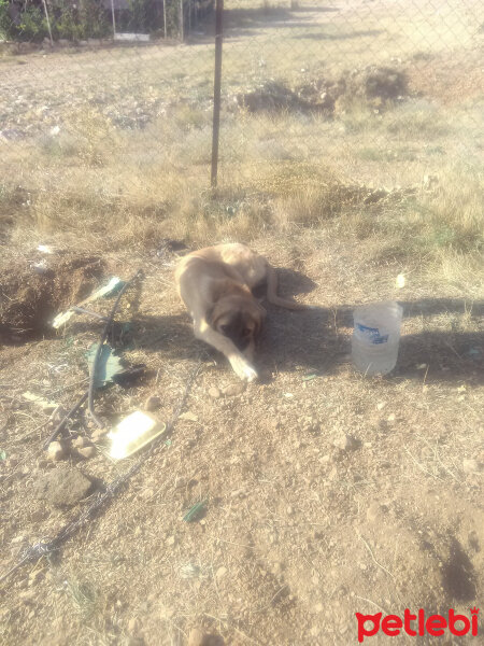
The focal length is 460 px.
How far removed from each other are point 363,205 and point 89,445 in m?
4.16

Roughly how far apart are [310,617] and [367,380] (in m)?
1.63

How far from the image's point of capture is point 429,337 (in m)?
3.60

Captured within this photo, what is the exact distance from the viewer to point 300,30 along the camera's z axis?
20.9 meters

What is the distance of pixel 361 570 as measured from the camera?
2098 mm

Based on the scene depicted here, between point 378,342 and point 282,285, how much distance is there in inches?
66.3

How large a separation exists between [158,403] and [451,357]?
215 cm

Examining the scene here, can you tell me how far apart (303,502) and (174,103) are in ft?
34.6

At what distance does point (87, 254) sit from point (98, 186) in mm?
1606

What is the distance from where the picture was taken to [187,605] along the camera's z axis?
2.00 metres

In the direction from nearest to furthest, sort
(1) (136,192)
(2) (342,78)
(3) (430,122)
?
1. (1) (136,192)
2. (3) (430,122)
3. (2) (342,78)

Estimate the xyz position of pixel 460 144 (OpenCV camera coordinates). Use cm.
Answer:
(416, -338, 873)

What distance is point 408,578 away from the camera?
2055 mm

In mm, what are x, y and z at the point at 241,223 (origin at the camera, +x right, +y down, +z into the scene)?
(-6, -1171, 5410)

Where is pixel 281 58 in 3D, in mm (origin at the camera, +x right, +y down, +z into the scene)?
(1358, -9137, 15906)

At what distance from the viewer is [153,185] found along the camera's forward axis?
6.02 m

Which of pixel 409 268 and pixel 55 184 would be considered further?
pixel 55 184

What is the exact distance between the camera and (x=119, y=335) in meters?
3.82

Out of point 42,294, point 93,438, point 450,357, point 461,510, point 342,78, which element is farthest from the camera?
point 342,78

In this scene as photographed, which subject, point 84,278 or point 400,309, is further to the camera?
point 84,278

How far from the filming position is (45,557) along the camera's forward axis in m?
2.22

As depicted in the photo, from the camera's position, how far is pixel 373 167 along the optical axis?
7664 millimetres

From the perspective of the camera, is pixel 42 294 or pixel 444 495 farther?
pixel 42 294
